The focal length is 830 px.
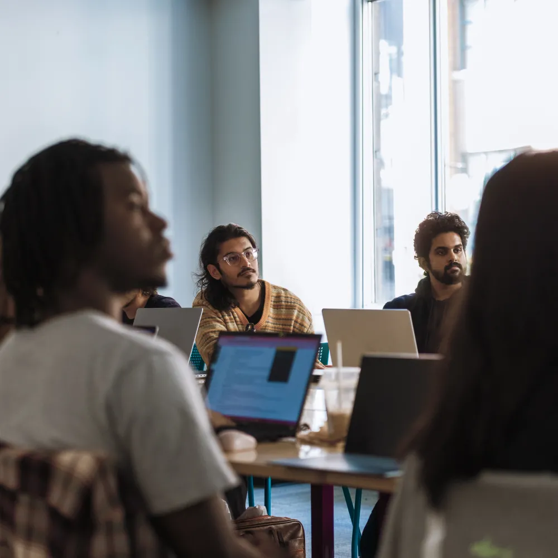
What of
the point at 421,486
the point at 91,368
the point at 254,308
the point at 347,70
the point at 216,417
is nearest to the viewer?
the point at 421,486

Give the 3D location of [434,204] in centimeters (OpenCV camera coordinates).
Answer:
(92, -44, 488)

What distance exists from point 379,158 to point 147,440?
447 centimetres

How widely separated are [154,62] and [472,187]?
2.02 meters

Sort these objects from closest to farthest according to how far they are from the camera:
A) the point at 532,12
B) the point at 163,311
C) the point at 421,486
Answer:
the point at 421,486 → the point at 163,311 → the point at 532,12

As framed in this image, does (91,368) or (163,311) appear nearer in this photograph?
(91,368)

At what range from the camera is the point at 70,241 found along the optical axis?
3.65 ft

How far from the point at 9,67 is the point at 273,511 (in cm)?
263

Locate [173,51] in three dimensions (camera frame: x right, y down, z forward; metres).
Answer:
(-0.64, -1.39, 5.04)

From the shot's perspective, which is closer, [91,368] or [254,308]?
[91,368]

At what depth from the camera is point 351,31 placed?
5.36m

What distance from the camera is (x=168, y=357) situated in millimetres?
1012

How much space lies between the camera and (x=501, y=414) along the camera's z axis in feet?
2.69

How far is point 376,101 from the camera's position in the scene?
5309mm

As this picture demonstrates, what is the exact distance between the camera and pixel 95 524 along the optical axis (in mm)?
959

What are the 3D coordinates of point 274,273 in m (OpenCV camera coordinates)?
(-0.02, -0.03, 4.88)

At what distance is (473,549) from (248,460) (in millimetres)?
832

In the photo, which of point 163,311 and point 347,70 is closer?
point 163,311

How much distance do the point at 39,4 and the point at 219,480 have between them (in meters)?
4.05

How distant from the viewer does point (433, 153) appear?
16.1 feet

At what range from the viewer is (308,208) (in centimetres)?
509

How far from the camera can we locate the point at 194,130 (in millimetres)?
5145

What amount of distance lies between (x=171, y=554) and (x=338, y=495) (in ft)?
11.1
